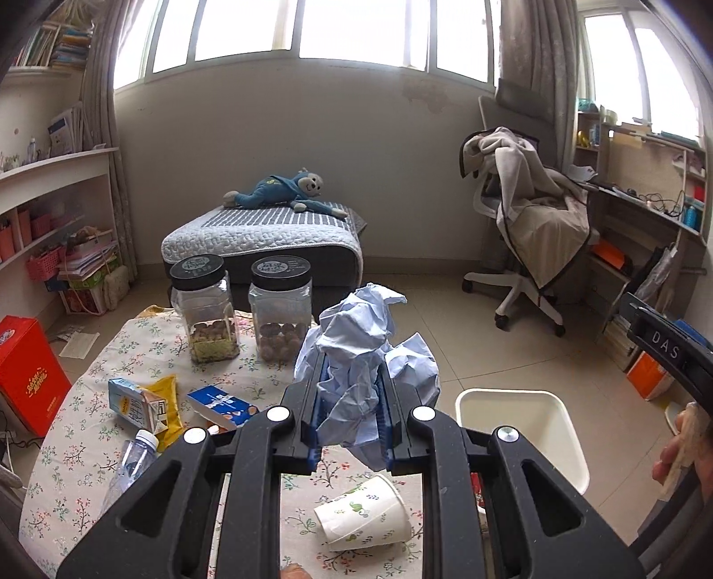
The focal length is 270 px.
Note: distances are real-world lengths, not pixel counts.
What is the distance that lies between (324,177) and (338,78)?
48.2 cm

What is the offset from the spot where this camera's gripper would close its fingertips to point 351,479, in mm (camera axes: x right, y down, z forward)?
(1, 183, 140)

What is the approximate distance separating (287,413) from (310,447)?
0.041 ft

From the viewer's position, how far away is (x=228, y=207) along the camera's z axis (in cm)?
91.0

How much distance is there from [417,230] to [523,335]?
72.0 cm

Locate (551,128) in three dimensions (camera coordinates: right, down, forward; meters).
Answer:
(1.071, -0.892, 0.964)

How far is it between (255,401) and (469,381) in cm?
65.8

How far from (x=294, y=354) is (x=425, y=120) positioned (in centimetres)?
119.5

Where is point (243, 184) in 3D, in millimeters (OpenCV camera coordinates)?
(-484, -498, 1099)

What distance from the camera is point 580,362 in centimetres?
81.1

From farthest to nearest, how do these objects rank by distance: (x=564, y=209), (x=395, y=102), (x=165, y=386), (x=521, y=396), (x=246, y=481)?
1. (x=395, y=102)
2. (x=564, y=209)
3. (x=521, y=396)
4. (x=165, y=386)
5. (x=246, y=481)

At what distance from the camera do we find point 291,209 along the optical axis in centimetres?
89.5

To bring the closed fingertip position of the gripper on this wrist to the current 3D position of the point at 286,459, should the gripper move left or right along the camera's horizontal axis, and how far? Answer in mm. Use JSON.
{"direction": "left", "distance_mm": 17}

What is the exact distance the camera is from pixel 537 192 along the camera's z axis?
0.867 metres

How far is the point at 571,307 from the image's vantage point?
3.951ft

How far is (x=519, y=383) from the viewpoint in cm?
74.7

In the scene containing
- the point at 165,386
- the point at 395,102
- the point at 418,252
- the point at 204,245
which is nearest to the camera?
the point at 165,386

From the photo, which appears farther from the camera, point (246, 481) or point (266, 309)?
point (266, 309)

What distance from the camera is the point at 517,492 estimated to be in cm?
4.1

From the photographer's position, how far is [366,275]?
1.364 m

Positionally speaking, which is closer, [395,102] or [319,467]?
[319,467]

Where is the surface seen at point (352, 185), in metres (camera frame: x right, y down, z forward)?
(0.005, -0.496, 1.183)

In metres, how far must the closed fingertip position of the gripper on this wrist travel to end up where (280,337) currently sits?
0.315

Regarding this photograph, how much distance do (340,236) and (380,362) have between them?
1.955 ft

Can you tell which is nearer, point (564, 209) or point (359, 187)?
point (564, 209)

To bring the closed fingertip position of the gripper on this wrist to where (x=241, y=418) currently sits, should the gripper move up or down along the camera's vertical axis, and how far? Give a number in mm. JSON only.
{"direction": "down", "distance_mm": 120}

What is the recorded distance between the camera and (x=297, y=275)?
1.266ft
